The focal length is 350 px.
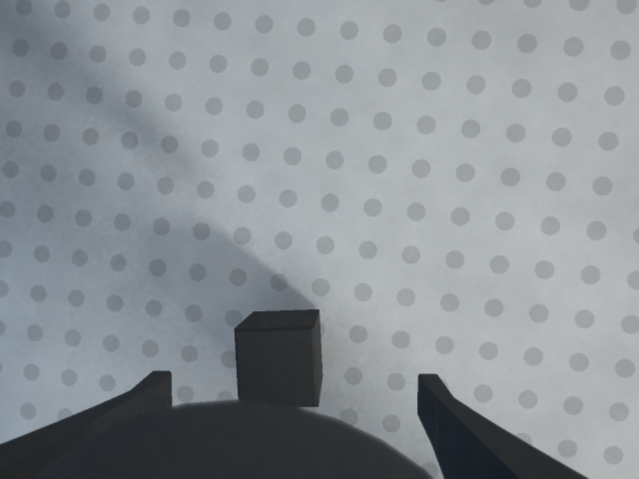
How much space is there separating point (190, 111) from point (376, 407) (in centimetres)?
19.4

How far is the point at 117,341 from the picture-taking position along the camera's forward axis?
200 millimetres

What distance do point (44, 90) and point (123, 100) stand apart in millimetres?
47

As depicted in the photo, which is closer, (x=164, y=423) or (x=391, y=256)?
(x=164, y=423)

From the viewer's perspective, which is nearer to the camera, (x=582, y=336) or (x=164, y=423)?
(x=164, y=423)

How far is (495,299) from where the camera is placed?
0.610 ft

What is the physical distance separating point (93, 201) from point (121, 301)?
2.35 inches

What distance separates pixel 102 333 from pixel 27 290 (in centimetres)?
5.1

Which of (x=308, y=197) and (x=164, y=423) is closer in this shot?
(x=164, y=423)

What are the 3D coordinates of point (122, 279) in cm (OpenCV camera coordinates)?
(-11.2, 2.3, 19.9)

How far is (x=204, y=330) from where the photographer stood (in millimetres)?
197

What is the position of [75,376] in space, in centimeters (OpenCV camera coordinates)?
(-14.1, 8.0, 20.2)

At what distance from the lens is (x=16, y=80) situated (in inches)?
7.90

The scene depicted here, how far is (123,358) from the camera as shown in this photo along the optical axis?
0.657ft

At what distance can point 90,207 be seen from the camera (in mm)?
199

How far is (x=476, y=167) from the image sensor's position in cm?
18.5

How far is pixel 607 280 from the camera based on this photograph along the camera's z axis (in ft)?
0.597
